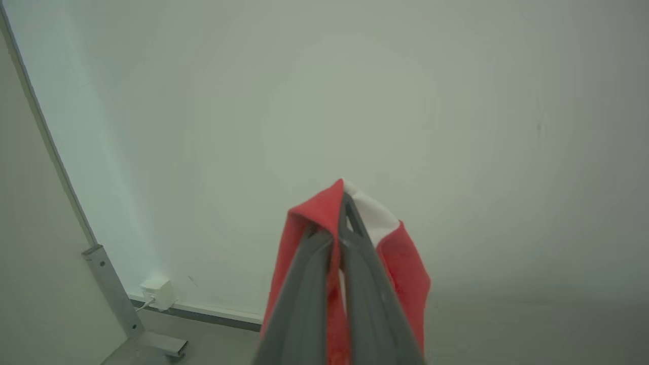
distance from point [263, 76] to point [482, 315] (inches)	26.3
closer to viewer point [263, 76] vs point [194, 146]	point [263, 76]
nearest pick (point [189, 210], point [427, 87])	point [427, 87]
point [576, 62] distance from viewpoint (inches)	14.2
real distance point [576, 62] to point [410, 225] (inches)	14.8
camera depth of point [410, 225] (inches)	20.1
